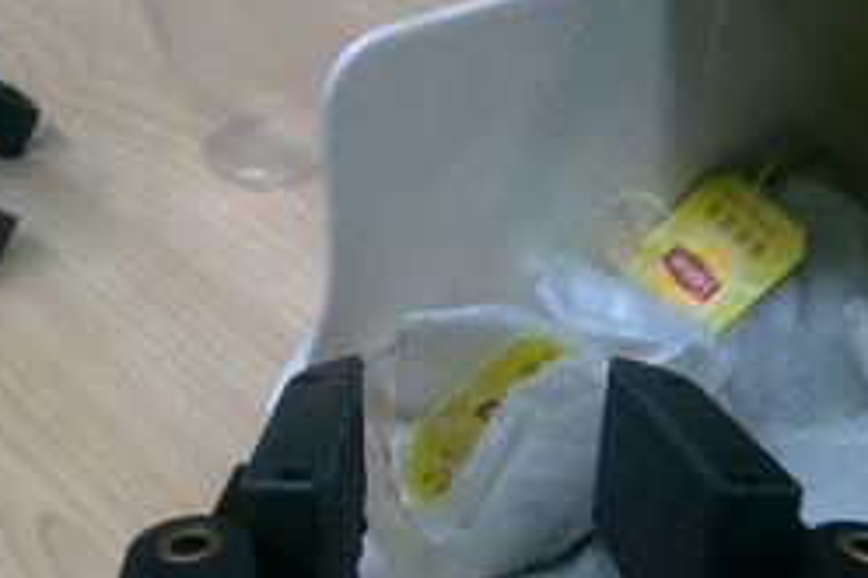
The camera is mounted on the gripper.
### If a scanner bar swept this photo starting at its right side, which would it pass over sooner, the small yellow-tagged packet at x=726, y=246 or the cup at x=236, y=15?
the small yellow-tagged packet

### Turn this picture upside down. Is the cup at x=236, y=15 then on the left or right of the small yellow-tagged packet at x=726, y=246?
right

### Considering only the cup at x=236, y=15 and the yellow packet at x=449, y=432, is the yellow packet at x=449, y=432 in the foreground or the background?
the foreground

